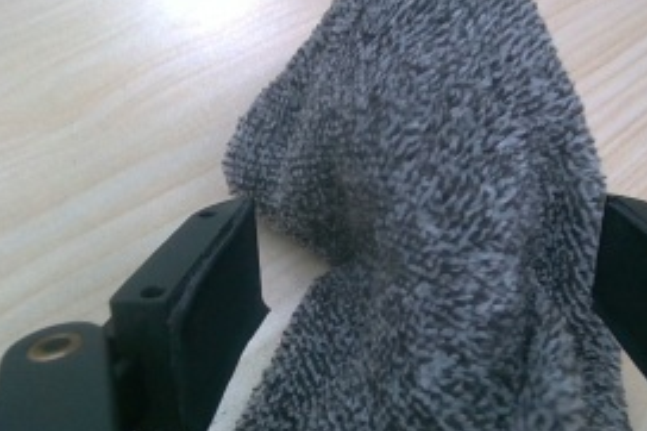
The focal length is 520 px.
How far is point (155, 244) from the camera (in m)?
0.144
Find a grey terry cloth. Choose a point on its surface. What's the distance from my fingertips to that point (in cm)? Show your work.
Where the fingertips would meet: pixel (422, 232), depth ≈ 11.4 cm
Grey terry cloth: pixel (410, 158), depth ≈ 9.3 cm
Forward = object depth − fingertip depth = 9.3 − 11.4 = -2.1 cm
Right of the fingertips ≈ -0.4 cm
Down from the fingertips ≈ -1.5 cm
Total distance = √(forward² + right² + down²) = √((-2.1)² + (-0.4)² + (-1.5)²) = 2.6 cm
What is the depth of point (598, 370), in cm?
9.7
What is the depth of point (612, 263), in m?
0.091
